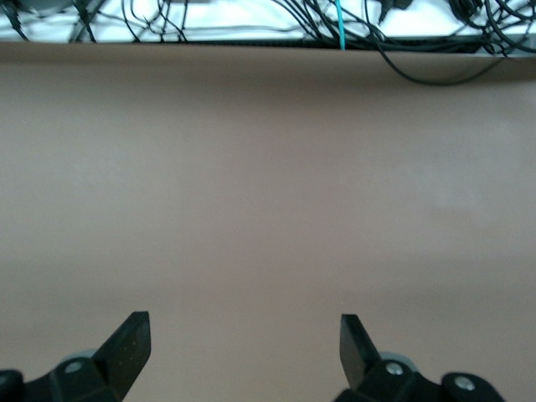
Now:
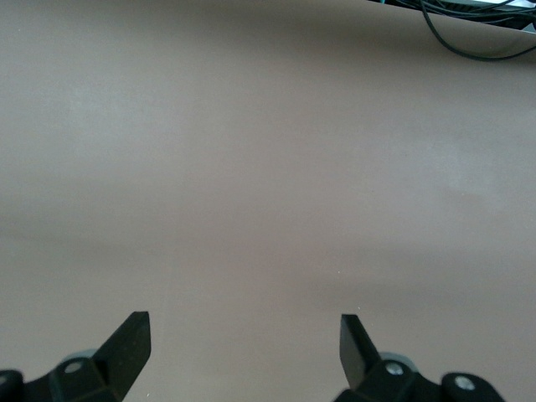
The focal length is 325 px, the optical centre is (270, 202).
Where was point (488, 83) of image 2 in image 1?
[453, 105]
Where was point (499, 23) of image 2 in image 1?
[453, 51]
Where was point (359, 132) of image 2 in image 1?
[341, 167]
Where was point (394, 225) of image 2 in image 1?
[388, 250]
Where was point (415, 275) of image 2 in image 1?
[419, 296]
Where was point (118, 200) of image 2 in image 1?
[124, 262]
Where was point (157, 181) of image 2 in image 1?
[158, 239]
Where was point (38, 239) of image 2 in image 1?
[53, 308]
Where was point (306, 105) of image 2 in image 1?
[287, 149]
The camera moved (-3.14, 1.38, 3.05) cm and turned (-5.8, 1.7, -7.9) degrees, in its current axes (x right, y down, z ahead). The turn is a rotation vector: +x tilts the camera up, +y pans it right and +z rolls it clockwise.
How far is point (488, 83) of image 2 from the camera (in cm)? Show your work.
Match in image 1: (453, 105)
Lens distortion: small
With the camera's turn undone = (453, 105) rotated by (5.8, -1.7, 7.9) degrees = (460, 96)
Disparity in x = 460 − 488 = -28 px
Pixels from centre = 460 − 270 = 190 px
Depth = (focal length × move right − pixels from centre × move ahead) ÷ disparity = (325 × (-3.14) − 190 × 3.05) ÷ (-28) = (-1020.5 − 579.5) ÷ (-28) = -1600 ÷ (-28) = 57.1 cm
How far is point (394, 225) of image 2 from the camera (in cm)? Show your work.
Match in image 1: (388, 250)
Lens distortion: small
With the camera's turn undone = (388, 250) rotated by (5.8, -1.7, 7.9) degrees = (371, 231)
Disparity in x = 371 − 394 = -23 px
Pixels from centre = 371 − 270 = 101 px
Depth = (focal length × move right − pixels from centre × move ahead) ÷ disparity = (325 × (-3.14) − 101 × 3.05) ÷ (-23) = (-1020.5 − 308.05) ÷ (-23) = -1328.55 ÷ (-23) = 57.8 cm
